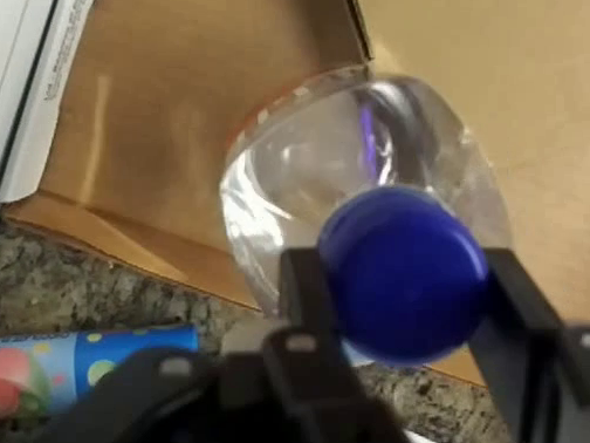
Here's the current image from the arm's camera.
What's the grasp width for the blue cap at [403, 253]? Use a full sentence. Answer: The estimated width of the blue cap at [403, 253] is 2.7 cm.
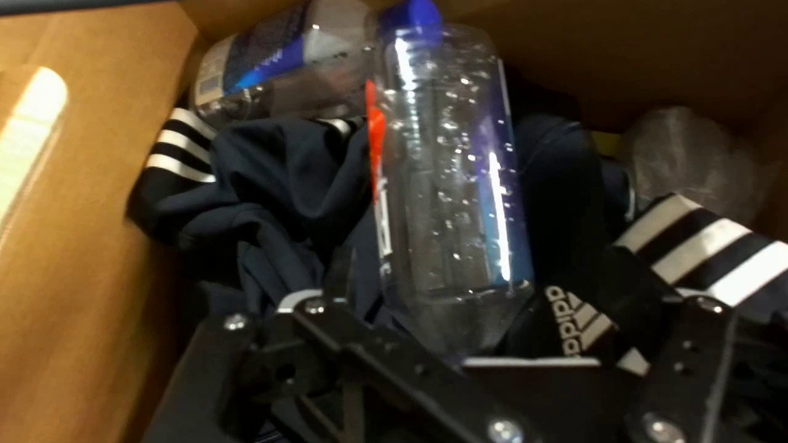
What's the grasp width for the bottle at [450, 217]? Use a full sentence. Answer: The estimated width of the bottle at [450, 217] is 6.5 cm.
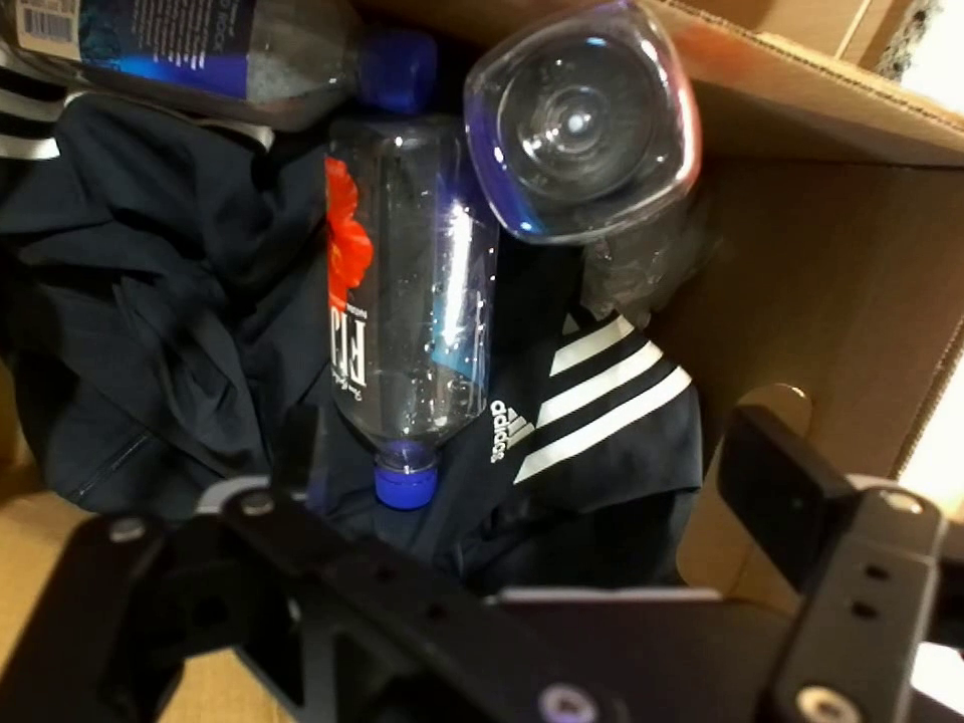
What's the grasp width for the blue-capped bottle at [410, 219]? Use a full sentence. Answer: The estimated width of the blue-capped bottle at [410, 219] is 6.9 cm.
